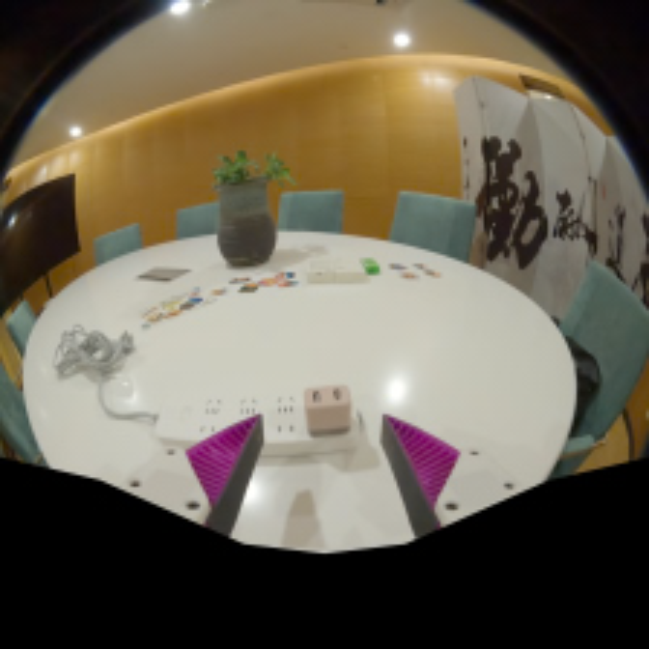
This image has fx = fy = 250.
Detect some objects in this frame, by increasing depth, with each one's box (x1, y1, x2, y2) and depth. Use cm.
- pink plug adapter: [304, 385, 351, 432], 21.2 cm
- white power strip: [156, 391, 362, 455], 23.4 cm
- green plant: [214, 151, 296, 188], 59.7 cm
- dark grey plant pot: [217, 177, 275, 267], 69.3 cm
- grey notebook: [139, 267, 188, 281], 81.0 cm
- teal chair: [391, 191, 475, 261], 117.7 cm
- teal chair: [278, 191, 345, 235], 161.9 cm
- teal chair: [177, 203, 220, 240], 166.7 cm

